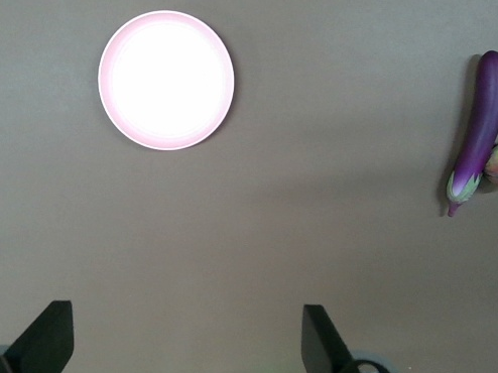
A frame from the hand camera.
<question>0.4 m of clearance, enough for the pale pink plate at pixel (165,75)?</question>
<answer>Yep.</answer>
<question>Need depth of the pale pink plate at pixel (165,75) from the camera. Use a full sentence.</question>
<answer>The camera sees the pale pink plate at pixel (165,75) at a depth of 0.581 m.</answer>
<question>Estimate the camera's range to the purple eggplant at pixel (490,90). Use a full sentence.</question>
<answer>The camera sees the purple eggplant at pixel (490,90) at a depth of 0.559 m.</answer>
